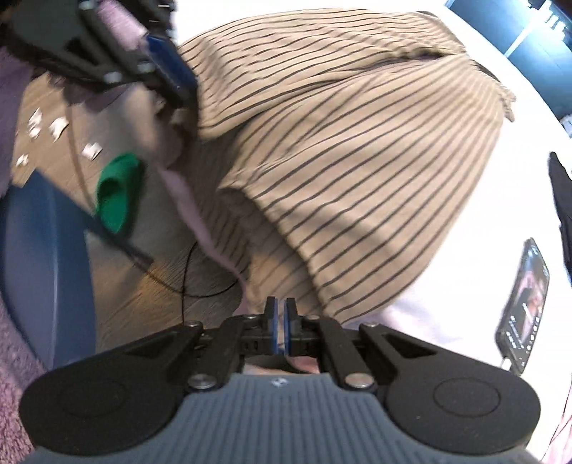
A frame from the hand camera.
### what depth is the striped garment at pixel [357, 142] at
The striped garment at pixel [357, 142] sits about 18.6 cm away.

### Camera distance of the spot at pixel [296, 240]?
I'd say 17.1 cm.

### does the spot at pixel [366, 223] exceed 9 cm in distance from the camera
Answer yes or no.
Yes.

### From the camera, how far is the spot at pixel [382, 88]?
It's roughly 21.4 cm from the lens.

